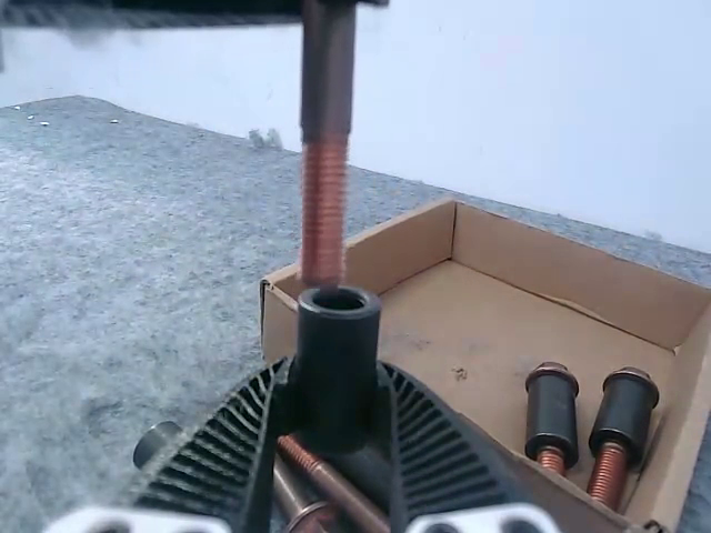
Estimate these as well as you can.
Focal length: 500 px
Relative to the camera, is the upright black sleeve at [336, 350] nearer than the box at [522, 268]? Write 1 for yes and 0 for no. 1
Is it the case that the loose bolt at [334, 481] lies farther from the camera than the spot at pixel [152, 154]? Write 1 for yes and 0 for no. 0
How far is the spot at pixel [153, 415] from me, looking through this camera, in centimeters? Somewhere near 19.5 cm.
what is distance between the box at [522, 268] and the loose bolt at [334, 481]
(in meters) Estimated: 0.177 m.
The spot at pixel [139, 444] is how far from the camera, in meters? Looks like 0.169 m.
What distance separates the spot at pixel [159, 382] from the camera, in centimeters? Around 21.1 cm.
